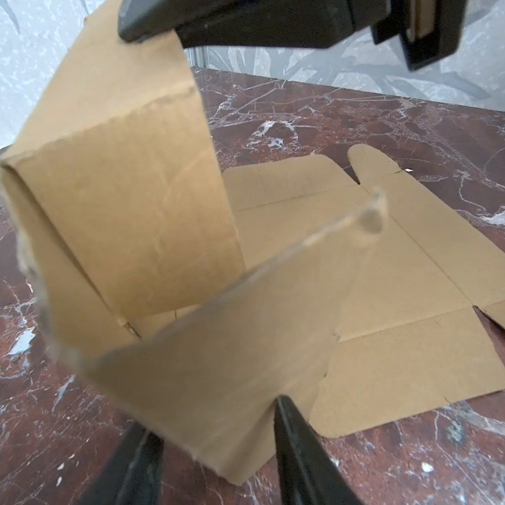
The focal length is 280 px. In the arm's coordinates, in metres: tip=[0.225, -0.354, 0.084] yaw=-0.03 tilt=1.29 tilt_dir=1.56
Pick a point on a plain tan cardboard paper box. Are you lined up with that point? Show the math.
Plain tan cardboard paper box: pixel (142, 232)
Where the gripper would land, going straight down: (232, 473)
Gap right in the image ≈ -0.015 m
Gap up in the image ≈ 0.022 m
Image right, in the arm's axes = (cos(yaw), sin(yaw)) = (cos(-0.03), sin(-0.03)) = (1.000, -0.030)
Image up, in the arm's axes = (-sin(yaw), cos(yaw)) = (0.030, 1.000)
Move = gap right · image right + gap up · image up = -0.015 · (1.000, -0.030) + 0.022 · (0.030, 1.000) = (-0.014, 0.022) m
Target = tip + move = (0.225, -0.354) + (-0.014, 0.022) = (0.211, -0.332) m
Distance to move = √((-0.014)² + 0.022²) = 0.026 m
Lined up (within 0.02 m)? 0.026 ≥ 0.02, so no
